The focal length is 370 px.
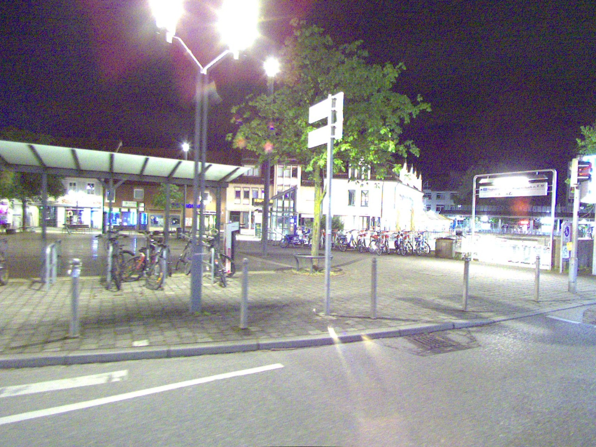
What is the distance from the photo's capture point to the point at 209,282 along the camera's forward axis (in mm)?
7941

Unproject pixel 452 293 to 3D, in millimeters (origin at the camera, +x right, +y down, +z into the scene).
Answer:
(3214, 1394, 7561)

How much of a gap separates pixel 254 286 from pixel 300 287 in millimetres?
957

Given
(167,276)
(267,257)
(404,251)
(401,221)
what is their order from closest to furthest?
(167,276), (267,257), (404,251), (401,221)

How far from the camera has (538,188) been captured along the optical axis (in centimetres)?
1312

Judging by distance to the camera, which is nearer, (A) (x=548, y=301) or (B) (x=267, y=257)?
(A) (x=548, y=301)

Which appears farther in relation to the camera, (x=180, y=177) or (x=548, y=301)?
(x=180, y=177)

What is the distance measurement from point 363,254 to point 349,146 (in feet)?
25.1

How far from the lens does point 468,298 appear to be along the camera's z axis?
7.24 meters

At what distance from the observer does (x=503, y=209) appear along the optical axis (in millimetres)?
70967

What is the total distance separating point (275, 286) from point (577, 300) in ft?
20.4

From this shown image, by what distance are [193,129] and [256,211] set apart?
31.7 metres

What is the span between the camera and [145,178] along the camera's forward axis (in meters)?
8.47

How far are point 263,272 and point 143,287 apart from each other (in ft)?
10.8

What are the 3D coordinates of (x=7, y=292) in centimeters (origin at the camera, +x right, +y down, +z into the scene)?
(-504, 116, 646)

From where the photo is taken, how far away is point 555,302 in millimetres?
7095

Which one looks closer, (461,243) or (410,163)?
(461,243)

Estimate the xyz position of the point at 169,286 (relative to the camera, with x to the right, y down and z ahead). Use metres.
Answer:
(-2.54, 1.20, 7.31)

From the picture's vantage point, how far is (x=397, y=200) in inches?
1960

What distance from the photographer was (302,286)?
309 inches

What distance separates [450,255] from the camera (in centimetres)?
1607

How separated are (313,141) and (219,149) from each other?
46.8 metres

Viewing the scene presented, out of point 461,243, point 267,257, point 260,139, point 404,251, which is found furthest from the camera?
point 404,251
